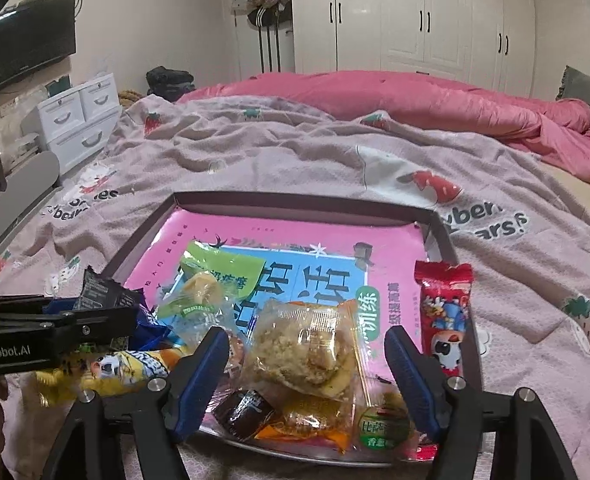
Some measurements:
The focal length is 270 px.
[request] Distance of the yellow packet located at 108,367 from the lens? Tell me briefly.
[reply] About 10.9 centimetres.
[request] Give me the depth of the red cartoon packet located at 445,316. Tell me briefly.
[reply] It's roughly 11.7 centimetres from the lens.
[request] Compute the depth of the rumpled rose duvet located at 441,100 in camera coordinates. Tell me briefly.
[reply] Around 54.7 centimetres.
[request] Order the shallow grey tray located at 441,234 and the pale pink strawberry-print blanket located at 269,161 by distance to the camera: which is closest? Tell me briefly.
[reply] The shallow grey tray, by the look of it.
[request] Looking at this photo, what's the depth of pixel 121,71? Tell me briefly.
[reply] I'd estimate 135.2 centimetres.
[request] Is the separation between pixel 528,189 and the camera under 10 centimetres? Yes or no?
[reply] No.
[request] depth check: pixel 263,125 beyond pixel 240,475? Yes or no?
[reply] Yes.
